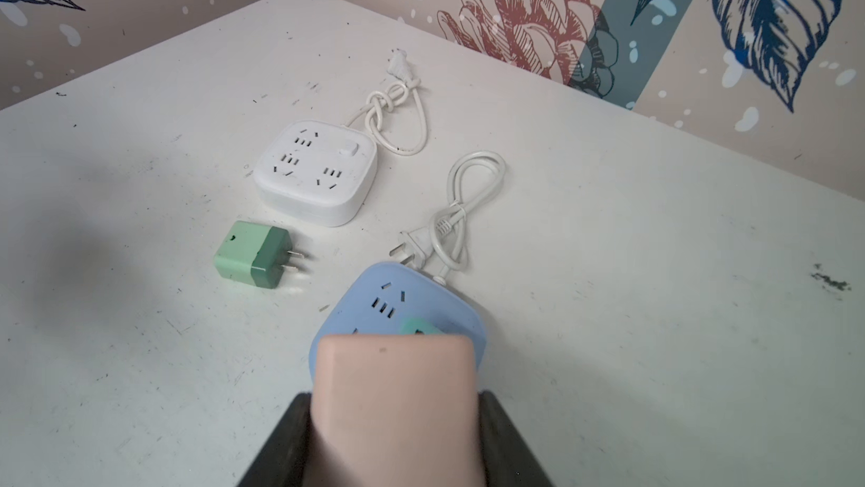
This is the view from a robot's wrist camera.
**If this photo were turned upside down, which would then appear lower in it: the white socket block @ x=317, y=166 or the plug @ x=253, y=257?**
the white socket block

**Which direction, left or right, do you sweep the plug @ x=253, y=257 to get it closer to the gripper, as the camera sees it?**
right

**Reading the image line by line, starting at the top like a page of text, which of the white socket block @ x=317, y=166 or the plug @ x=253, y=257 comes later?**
the plug

